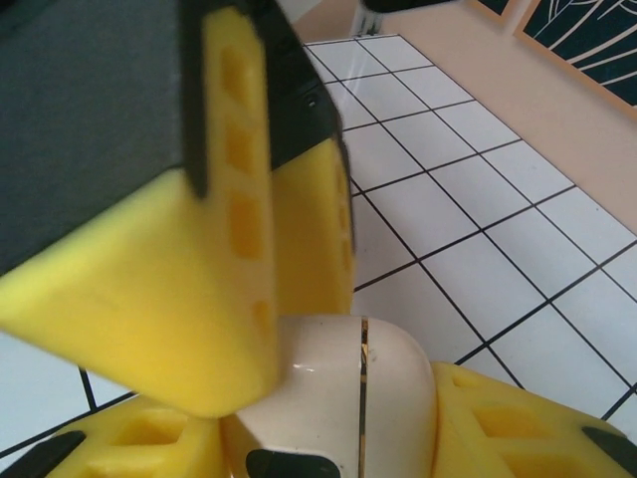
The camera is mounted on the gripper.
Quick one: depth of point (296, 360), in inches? 2.8 inches
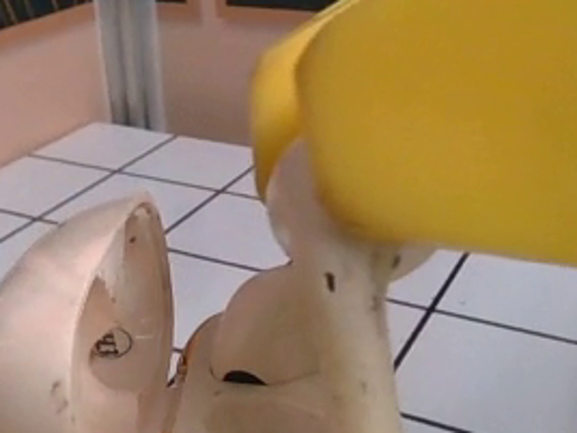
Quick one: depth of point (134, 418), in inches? 3.2 inches
